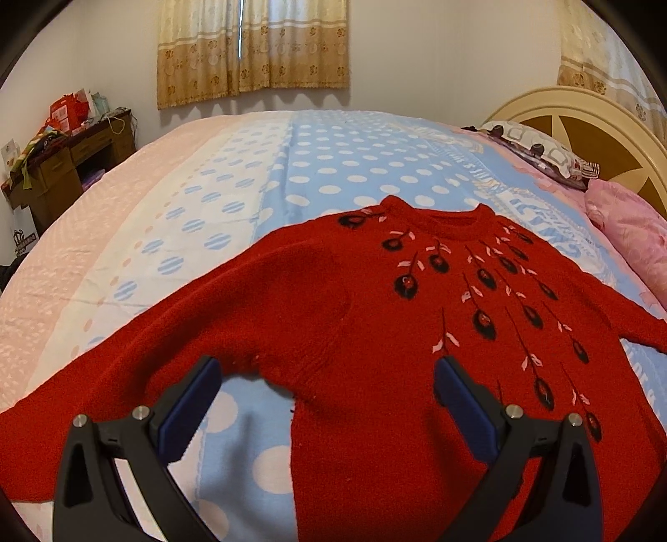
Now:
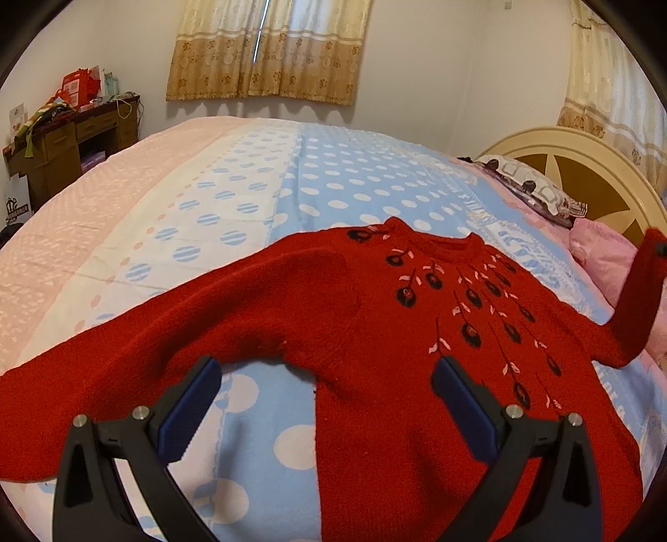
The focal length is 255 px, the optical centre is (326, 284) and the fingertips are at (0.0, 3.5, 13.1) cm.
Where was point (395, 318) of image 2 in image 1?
[393, 314]
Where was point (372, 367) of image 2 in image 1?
[361, 377]
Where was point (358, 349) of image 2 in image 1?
[346, 356]
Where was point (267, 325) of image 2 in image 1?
[243, 338]
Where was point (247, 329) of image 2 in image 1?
[223, 344]
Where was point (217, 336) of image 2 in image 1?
[193, 353]
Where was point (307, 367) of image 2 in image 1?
[283, 384]
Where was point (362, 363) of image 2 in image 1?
[350, 373]
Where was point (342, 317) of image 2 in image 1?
[328, 320]
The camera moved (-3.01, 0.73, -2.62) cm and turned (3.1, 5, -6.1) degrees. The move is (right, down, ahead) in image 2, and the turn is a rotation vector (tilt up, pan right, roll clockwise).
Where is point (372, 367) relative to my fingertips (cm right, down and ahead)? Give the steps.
Same point in image 1: (361, 377)
Lens distortion: small
Corrected for the turn = (361, 377) rotated by (-3.1, -5, 6.1) degrees = (328, 394)
Disparity in x = 328 - 372 = -44 px
Pixels from centre = 328 - 326 = 2 px
Depth = (focal length · move right - pixels from centre · move ahead) / disparity = (255 · (-3.01) - 2 · (-2.62)) / (-44) = (-767.55 - (-5.24)) / (-44) = -762.31 / (-44) = 17.3 cm
Right of the camera ≈ 3.3 cm
Down from the camera ≈ 5.9 cm
Offset = (right, down, depth) - fingertips = (3.3, 5.9, 17.3) - (0.0, 3.5, 13.1) = (3.3, 2.4, 4.2) cm
Would closing now pinch that exact spot? no
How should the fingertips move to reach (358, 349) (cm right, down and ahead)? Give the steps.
Same point in image 1: (346, 356)
Lens distortion: small
Corrected for the turn = (346, 356) rotated by (-3.1, -5, 6.1) degrees = (315, 372)
Disparity in x = 315 - 358 = -43 px
Pixels from centre = 315 - 326 = -11 px
Depth = (focal length · move right - pixels from centre · move ahead) / disparity = (255 · (-3.01) - (-11) · (-2.62)) / (-43) = (-767.55 - 28.82) / (-43) = -796.37 / (-43) = 18.5 cm
Right of the camera = (x - centre x) · depth / focal length = (358 - 326) · 18.5 / 255 = 2.3 cm
Down from the camera = (y - centre y) · depth / focal length = (349 - 284) · 18.5 / 255 = 4.7 cm
Offset = (right, down, depth) - fingertips = (2.3, 4.7, 18.5) - (0.0, 3.5, 13.1) = (2.3, 1.2, 5.4) cm
Would closing now pinch that exact spot? no
